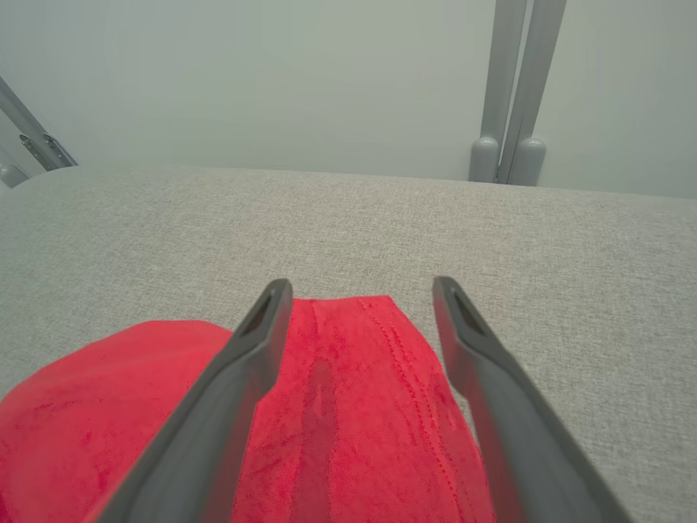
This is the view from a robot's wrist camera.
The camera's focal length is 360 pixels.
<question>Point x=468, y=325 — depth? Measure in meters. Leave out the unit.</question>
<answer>0.090</answer>
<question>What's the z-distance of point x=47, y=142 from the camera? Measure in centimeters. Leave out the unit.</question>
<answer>82.2</answer>
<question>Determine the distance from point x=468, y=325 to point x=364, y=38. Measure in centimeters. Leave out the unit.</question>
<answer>50.7</answer>
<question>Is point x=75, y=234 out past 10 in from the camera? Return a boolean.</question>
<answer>True</answer>
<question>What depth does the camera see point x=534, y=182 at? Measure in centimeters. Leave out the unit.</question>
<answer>56.6</answer>
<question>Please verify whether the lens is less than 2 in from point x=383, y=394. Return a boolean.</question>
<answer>False</answer>
